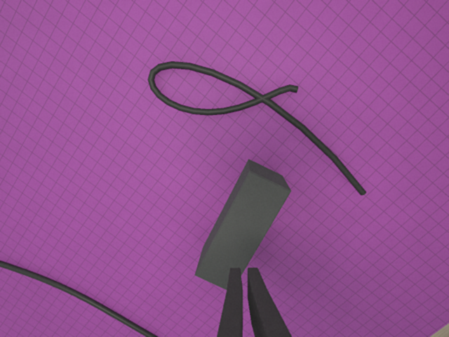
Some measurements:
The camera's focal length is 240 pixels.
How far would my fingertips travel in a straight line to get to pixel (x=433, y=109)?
Roughly 222 millimeters
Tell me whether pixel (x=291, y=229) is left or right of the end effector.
Right
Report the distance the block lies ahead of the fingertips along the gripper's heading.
Roughly 69 millimeters
